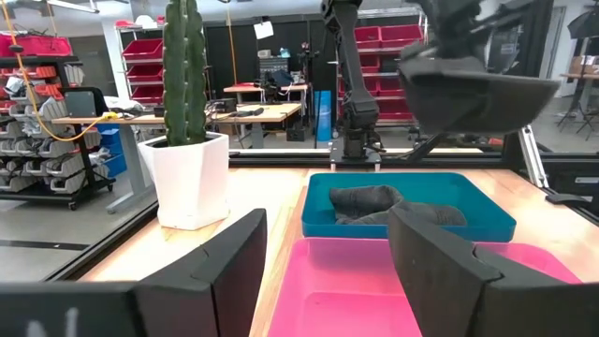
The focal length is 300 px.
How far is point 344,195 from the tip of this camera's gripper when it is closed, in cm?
41.0

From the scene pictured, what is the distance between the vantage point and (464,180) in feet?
1.605

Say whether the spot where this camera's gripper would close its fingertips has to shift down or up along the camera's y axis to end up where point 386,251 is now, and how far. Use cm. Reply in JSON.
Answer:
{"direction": "down", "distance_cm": 7.0}

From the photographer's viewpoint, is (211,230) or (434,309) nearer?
(434,309)

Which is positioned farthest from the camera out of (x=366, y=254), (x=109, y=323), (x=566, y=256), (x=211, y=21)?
(x=211, y=21)

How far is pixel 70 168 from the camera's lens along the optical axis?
9.075 ft

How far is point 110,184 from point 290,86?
7.255 feet

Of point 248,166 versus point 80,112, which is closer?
point 248,166

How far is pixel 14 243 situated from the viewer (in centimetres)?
221.8

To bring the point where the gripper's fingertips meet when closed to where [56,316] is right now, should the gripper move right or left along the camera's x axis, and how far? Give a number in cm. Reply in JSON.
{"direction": "left", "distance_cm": 3.9}

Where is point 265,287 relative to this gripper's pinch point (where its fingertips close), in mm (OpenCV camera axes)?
(-55, 125, 264)

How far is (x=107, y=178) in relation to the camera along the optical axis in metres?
3.189

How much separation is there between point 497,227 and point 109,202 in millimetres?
3264

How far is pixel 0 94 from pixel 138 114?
997 millimetres

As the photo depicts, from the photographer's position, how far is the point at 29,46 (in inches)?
90.36

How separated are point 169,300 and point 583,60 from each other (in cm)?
475.1

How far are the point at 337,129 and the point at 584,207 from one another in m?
0.515

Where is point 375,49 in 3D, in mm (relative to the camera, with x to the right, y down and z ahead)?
(838, -1390, 3431)

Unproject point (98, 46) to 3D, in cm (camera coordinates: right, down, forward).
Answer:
(-275.5, -169.5, 405.9)

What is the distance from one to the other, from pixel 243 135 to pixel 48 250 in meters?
1.643

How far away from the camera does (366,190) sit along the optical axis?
0.504 metres

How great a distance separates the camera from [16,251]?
2121 mm

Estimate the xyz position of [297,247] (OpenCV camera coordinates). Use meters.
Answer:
(-0.005, 0.083, 0.332)

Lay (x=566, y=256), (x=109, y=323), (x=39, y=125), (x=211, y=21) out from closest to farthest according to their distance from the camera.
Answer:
(x=109, y=323) → (x=566, y=256) → (x=39, y=125) → (x=211, y=21)

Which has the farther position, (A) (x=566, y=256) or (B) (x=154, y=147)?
(B) (x=154, y=147)

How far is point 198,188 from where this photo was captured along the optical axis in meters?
0.488

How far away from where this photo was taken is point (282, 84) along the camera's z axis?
11.244 ft
